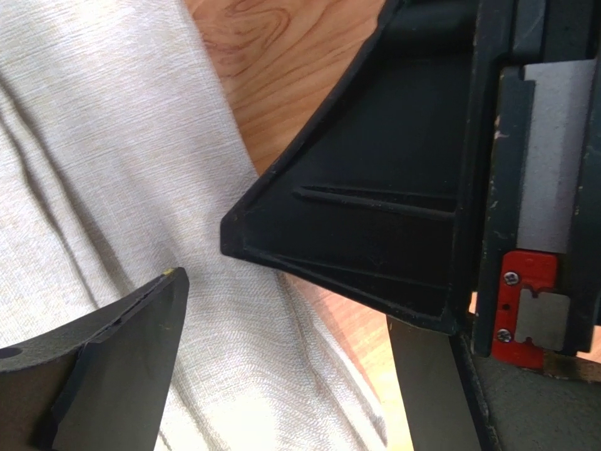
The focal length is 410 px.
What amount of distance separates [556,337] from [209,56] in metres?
0.137

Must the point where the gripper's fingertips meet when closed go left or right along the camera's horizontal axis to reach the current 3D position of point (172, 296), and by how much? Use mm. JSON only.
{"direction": "left", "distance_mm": 35}

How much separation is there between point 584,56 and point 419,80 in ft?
0.115

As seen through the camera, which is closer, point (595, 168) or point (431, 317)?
point (595, 168)

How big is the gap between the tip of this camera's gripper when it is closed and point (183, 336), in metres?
0.053

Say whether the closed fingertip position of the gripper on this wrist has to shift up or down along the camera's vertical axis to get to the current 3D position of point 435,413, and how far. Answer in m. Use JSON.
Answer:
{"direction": "down", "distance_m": 0.025}

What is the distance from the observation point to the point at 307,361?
0.189 m

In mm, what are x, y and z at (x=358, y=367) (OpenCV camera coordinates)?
(28, 70, 199)

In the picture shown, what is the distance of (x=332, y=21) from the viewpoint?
160 millimetres

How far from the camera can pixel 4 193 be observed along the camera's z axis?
0.137 m

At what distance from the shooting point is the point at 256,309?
17.5cm

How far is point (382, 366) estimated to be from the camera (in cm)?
20.4

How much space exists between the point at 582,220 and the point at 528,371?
26 millimetres

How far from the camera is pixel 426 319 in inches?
3.79

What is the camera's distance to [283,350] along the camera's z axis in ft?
0.602

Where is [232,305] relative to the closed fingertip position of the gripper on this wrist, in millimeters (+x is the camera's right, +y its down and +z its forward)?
(-23, 14, 22)

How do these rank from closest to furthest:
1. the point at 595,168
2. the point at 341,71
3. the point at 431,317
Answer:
1. the point at 595,168
2. the point at 431,317
3. the point at 341,71

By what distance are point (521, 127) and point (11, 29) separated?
0.496ft

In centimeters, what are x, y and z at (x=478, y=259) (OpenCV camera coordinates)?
(3.6, 0.7, 8.3)

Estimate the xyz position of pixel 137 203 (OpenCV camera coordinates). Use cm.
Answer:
(-6.2, -0.8, 15.2)

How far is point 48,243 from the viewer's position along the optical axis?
14.5cm

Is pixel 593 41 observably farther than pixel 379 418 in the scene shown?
No

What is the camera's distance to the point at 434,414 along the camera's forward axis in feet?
0.325

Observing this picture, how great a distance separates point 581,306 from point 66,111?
0.155 m

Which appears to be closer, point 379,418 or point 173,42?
point 173,42

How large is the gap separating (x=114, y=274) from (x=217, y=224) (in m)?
0.044

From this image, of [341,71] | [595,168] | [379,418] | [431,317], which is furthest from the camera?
[379,418]
